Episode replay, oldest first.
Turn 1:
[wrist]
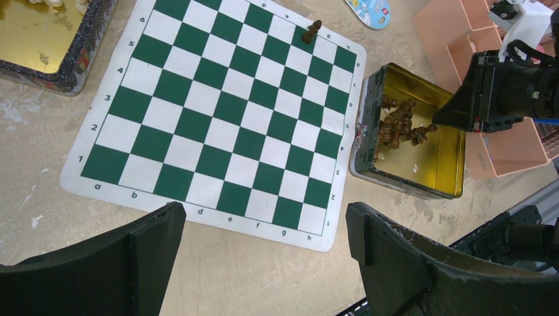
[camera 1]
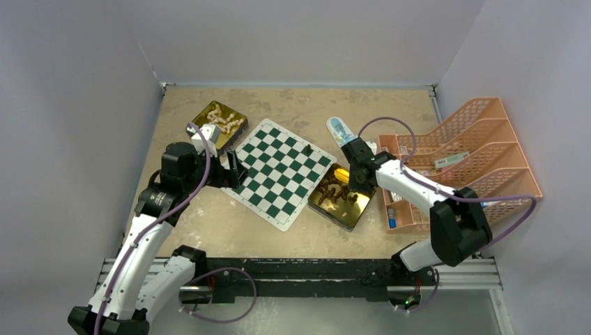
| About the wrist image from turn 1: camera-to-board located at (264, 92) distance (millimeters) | 391 |
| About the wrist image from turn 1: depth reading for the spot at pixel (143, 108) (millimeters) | 331 |
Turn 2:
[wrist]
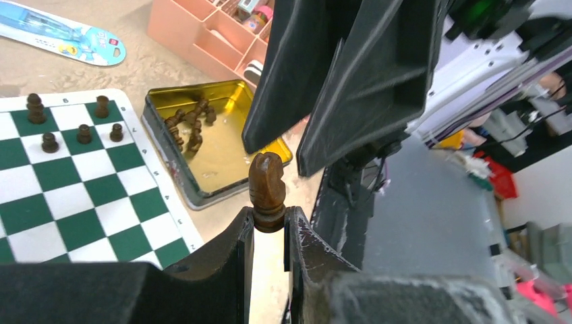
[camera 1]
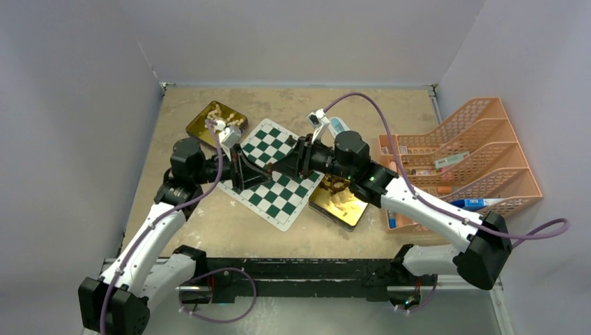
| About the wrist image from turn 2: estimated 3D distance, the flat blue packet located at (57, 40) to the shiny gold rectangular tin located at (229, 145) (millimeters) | 281 |
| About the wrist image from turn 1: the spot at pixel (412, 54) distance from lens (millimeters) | 513 |
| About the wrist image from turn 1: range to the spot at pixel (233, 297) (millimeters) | 337 |
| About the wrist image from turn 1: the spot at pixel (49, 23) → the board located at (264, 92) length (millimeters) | 252 |
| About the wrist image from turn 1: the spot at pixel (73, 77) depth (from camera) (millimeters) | 283 |
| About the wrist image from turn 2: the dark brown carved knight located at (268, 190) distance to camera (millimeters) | 123 |
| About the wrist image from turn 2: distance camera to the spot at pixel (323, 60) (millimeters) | 163 |
